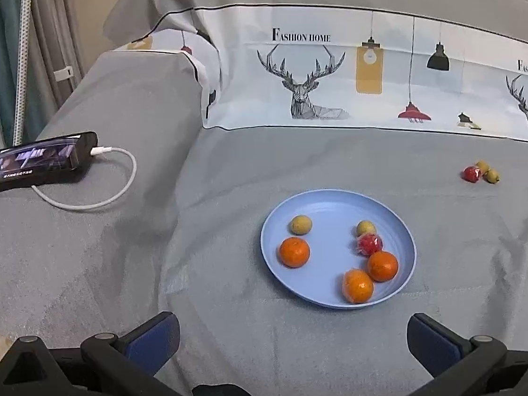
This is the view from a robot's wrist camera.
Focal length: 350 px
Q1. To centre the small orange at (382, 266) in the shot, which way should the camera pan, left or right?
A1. right

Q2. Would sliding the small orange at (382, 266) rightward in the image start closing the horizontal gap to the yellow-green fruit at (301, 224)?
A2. no

